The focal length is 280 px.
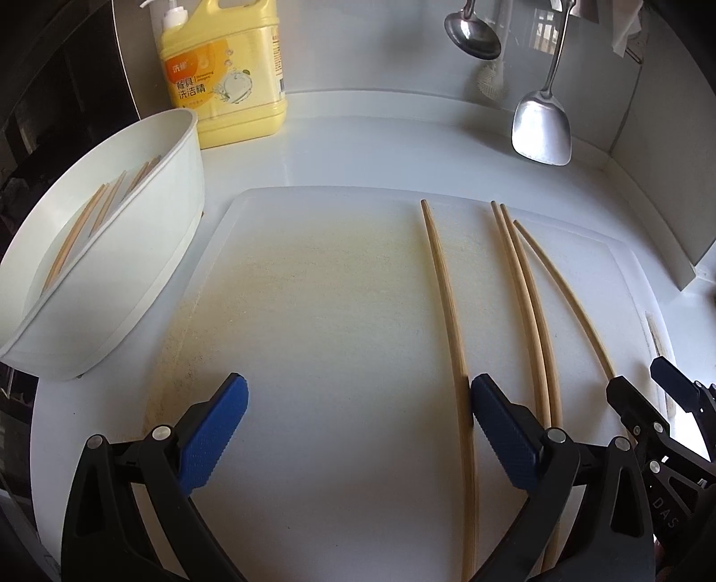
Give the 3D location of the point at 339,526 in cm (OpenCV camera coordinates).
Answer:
(-0.8, 9.2, 8.3)

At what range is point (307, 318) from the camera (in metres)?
0.135

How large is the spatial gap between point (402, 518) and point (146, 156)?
39.8 cm

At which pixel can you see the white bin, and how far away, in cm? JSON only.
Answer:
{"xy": [148, 251], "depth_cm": 12.2}

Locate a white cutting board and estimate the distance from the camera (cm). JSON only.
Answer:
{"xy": [313, 314], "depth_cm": 13.7}

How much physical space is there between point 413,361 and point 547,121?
1.096 ft

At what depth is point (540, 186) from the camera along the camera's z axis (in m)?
0.233

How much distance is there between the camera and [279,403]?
112mm

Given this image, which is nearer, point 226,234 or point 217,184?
point 226,234

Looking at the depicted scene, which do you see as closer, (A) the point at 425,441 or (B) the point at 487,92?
(A) the point at 425,441

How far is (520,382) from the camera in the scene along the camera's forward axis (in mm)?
115

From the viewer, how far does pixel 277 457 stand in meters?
0.099

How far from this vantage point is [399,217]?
0.176 m

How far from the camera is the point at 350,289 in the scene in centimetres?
14.4

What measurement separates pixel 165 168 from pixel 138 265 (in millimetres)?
57

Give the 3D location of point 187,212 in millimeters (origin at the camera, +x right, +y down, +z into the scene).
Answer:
(-117, -60, 155)

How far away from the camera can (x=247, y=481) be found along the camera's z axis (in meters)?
0.092

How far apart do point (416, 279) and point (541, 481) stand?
118 mm

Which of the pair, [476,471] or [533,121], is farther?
[533,121]
